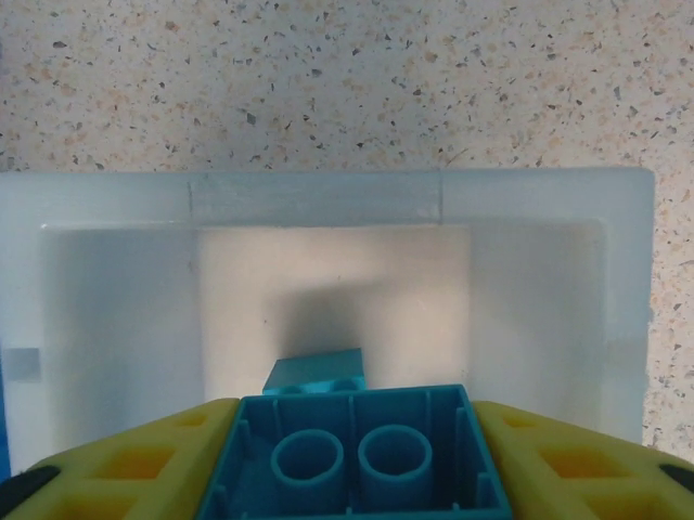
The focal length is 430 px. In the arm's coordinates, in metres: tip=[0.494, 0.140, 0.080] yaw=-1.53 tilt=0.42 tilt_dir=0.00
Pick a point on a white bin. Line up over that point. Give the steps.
White bin: pixel (326, 199)
Spot straight below the gripper: (354, 421)
Gap right in the picture ≈ -0.005 m
Gap up in the picture ≈ 0.046 m
Picture right, in the arm's axes = (cos(yaw), sin(yaw)) = (cos(-1.53), sin(-1.53)) = (0.041, -0.999)
Picture up, in the arm's axes = (-sin(yaw), cos(yaw)) = (0.999, 0.041)
Move = gap right × picture right + gap up × picture up = -0.005 × (0.041, -0.999) + 0.046 × (0.999, 0.041) = (0.046, 0.007) m
New position = tip + move = (0.494, 0.140) + (0.046, 0.007) = (0.540, 0.147) m
Distance to move = √(0.046² + 0.007²) = 0.047 m
Lined up to begin with (within 0.02 m)? 0.047 ≥ 0.02, so no
